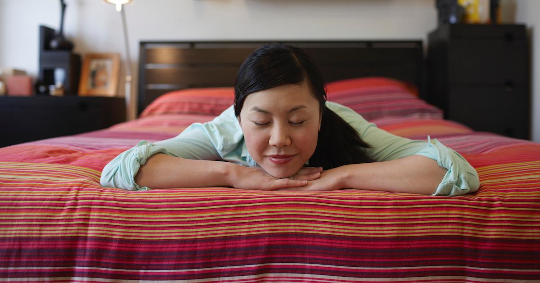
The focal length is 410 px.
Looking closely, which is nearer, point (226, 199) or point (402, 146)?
point (226, 199)

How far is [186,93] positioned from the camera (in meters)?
2.67

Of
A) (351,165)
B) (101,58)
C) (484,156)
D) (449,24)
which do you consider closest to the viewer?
(351,165)

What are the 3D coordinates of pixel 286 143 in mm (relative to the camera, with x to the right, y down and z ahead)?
(37, 4, 910)

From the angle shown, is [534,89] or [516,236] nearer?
[516,236]

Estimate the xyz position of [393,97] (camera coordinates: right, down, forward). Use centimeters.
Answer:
(73, -26, 242)

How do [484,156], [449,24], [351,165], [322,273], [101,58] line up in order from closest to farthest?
[322,273]
[351,165]
[484,156]
[449,24]
[101,58]

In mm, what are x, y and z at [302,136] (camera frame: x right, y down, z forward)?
(75, -11, 928)

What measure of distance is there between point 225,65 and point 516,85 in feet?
6.56

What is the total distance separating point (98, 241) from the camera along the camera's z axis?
828mm

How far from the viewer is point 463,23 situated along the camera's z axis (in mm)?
2664

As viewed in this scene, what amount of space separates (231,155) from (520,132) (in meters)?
2.30

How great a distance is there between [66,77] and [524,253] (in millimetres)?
3063

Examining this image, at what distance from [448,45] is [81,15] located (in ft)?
8.89

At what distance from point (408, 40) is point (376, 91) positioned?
0.78 m

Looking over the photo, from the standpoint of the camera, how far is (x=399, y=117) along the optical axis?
2.34 meters

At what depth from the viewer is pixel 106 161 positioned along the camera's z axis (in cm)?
128

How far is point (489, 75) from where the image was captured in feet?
8.76

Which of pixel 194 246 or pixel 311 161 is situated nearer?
pixel 194 246

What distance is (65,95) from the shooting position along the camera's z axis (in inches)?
109

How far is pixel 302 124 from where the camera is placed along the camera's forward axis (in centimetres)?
93

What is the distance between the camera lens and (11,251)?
2.71 feet

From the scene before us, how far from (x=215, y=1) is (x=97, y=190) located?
250 centimetres
